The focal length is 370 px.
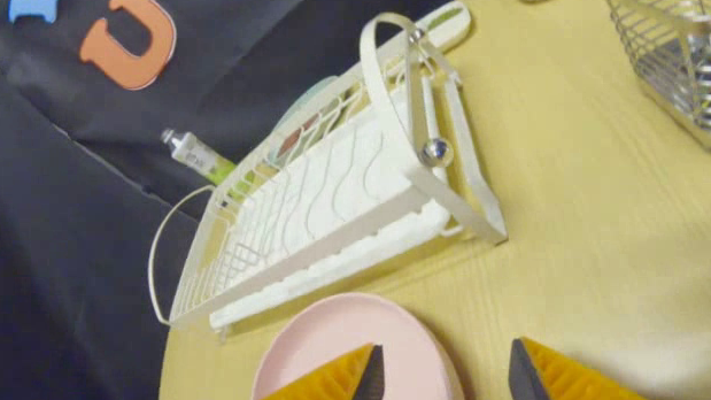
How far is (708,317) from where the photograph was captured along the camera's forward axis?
9.0 cm

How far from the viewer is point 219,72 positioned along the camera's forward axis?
803 millimetres

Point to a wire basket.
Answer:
(706, 55)

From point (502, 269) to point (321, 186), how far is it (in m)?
0.28

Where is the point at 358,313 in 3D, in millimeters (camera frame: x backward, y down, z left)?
(-245, 89, 0)

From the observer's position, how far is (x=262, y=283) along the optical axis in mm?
273

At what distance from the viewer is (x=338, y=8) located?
2.218 ft

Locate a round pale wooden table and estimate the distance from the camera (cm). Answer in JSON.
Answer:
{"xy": [677, 263], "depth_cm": 11.6}

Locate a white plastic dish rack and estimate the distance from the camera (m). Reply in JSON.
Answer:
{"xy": [327, 213], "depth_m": 0.396}

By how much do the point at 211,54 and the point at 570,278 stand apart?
34.69 inches

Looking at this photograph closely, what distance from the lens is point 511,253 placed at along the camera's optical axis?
196mm

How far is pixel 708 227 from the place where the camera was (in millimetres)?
110

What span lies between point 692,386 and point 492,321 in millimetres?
113

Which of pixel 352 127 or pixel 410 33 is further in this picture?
pixel 352 127

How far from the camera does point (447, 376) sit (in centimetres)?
15.4

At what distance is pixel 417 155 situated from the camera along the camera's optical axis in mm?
170

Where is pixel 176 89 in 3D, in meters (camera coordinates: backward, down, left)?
(-0.833, -0.316, 0.481)

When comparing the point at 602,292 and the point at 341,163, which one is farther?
the point at 341,163

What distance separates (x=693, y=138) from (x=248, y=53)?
2.757 ft
